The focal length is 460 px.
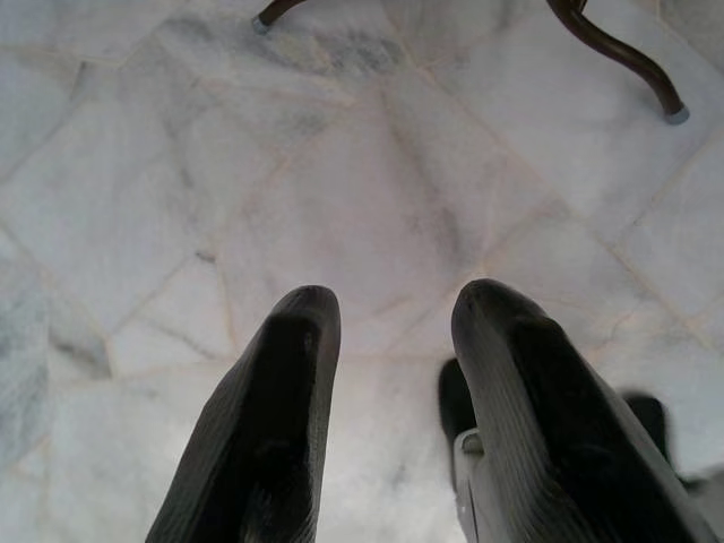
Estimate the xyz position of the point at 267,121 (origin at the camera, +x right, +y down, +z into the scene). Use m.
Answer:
(-0.152, -0.234, 0.715)

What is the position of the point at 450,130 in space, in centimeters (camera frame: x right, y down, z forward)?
(13.0, -21.4, 69.4)

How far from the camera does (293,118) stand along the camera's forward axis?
0.712 meters

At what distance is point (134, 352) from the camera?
698 mm

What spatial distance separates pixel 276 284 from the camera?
0.688 m

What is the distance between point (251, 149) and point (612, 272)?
0.566 m

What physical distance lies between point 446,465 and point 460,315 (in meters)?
0.612

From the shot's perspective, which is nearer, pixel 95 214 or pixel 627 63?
pixel 627 63

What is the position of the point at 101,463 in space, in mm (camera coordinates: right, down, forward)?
(-397, 288, 689)

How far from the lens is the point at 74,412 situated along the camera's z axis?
2.291 feet

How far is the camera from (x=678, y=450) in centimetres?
62.5

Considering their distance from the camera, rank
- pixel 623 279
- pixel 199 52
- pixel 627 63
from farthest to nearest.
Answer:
1. pixel 199 52
2. pixel 623 279
3. pixel 627 63

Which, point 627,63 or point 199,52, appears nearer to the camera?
point 627,63

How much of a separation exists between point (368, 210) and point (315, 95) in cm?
20.2

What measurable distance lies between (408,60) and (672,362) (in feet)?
1.920

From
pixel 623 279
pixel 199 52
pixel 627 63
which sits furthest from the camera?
pixel 199 52

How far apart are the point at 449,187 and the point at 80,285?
59.0 cm

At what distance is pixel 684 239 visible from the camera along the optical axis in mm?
655

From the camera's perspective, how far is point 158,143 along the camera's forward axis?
0.730 metres

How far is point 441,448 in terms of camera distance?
64.3 cm

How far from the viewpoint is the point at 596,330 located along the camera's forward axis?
64.9cm

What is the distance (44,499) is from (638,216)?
97.7cm

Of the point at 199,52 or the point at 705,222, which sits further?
the point at 199,52
